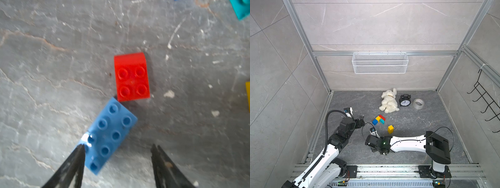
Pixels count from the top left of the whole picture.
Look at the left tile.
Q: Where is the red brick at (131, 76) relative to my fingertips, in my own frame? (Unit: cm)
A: right 1.1, up 4.2 and forward 4.2
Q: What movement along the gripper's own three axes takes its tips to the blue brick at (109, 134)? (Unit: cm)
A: left 1.1, up 0.0 and forward 1.4
